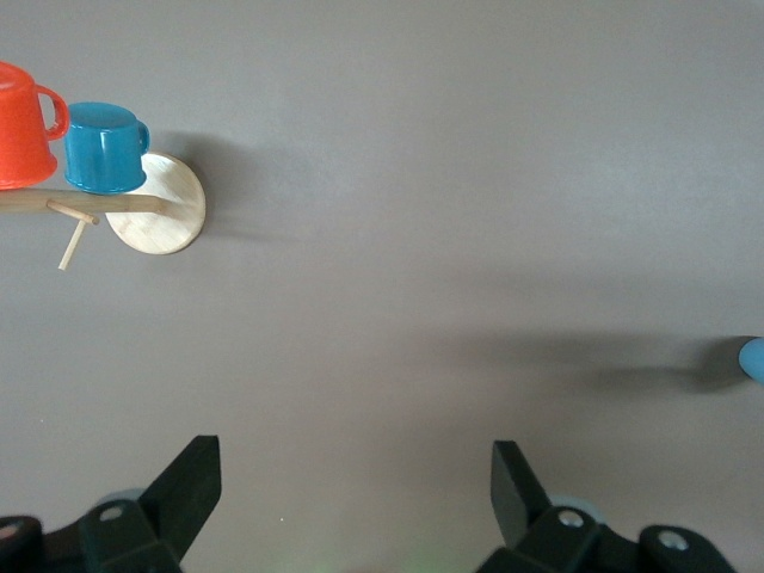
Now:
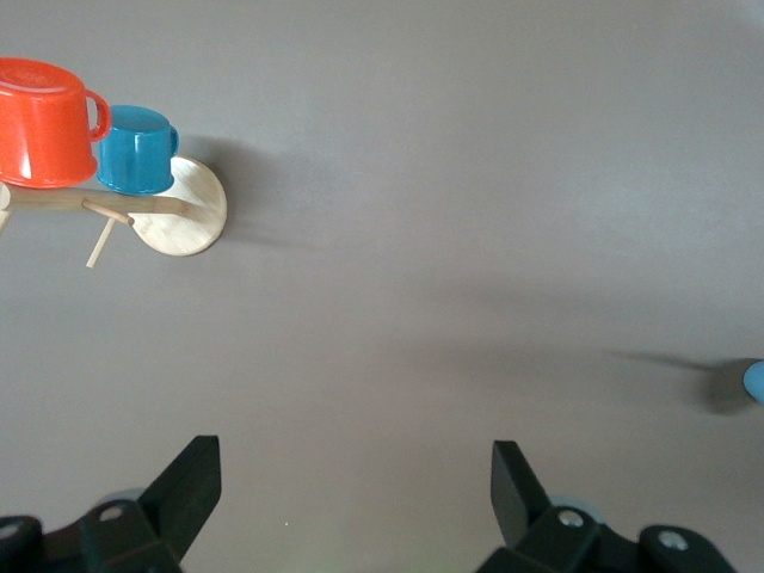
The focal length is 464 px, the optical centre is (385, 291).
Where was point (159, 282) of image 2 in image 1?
[141, 282]
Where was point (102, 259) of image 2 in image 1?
[79, 261]
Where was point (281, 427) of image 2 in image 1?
[271, 424]
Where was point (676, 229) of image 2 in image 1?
[665, 207]
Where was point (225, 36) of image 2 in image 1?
[194, 27]
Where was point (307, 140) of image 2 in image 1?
[283, 131]
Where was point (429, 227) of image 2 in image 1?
[412, 215]
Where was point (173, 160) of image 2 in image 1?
[145, 157]
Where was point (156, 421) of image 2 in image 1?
[146, 423]
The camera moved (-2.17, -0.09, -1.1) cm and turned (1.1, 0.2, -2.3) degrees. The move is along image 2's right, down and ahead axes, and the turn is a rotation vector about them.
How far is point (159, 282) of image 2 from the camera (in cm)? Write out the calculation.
In image 1: (141, 282)
Lens distortion: small
With the camera's turn undone = (141, 282) rotated by (-1.1, -0.2, 2.3) degrees = (139, 281)
Disparity in x = 139 - 159 = -20 px
Pixels from centre = 139 - 385 = -246 px
Depth = (focal length * move right - pixels from centre * move ahead) / disparity = (464 * (-2.17) - (-246) * (-1.1)) / (-20) = (-1006.88 - 270.6) / (-20) = -1277.48 / (-20) = 63.9 cm
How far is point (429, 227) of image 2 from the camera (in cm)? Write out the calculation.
In image 1: (412, 215)
Lens distortion: small
With the camera's turn undone = (412, 215) rotated by (-1.1, -0.2, 2.3) degrees = (413, 225)
Disparity in x = 413 - 429 = -16 px
Pixels from centre = 413 - 385 = 28 px
Depth = (focal length * move right - pixels from centre * move ahead) / disparity = (464 * (-2.17) - 28 * (-1.1)) / (-16) = (-1006.88 - (-30.8)) / (-16) = -976.08 / (-16) = 61.0 cm
